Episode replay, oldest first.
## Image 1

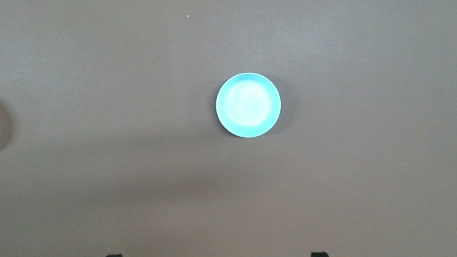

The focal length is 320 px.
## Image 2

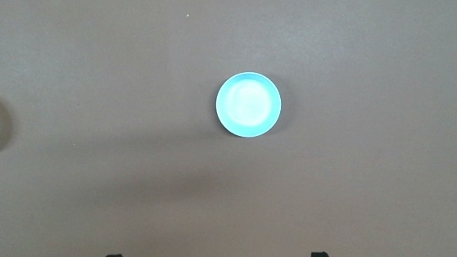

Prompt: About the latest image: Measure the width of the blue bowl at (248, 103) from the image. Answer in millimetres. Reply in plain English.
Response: I'd estimate 123 mm.

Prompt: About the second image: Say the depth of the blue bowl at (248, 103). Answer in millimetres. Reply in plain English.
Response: The blue bowl at (248, 103) sits about 609 mm away.

